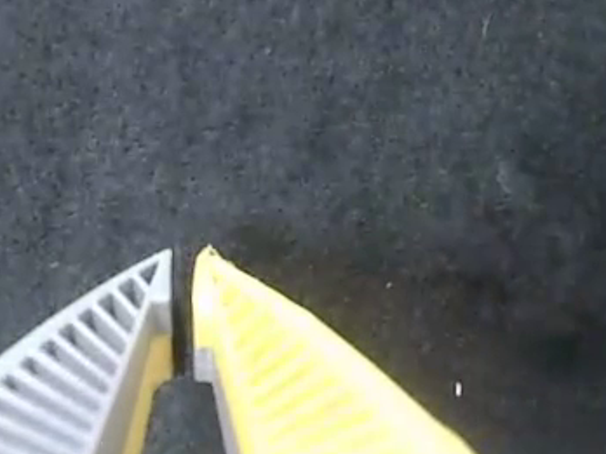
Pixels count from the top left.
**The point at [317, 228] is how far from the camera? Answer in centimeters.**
14.0 cm

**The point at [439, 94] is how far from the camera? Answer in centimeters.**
13.9 cm

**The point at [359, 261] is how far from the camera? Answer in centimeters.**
13.9 cm

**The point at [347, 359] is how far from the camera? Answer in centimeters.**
10.3 cm

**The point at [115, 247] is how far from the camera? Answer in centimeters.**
14.0 cm

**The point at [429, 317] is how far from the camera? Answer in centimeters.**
14.0 cm

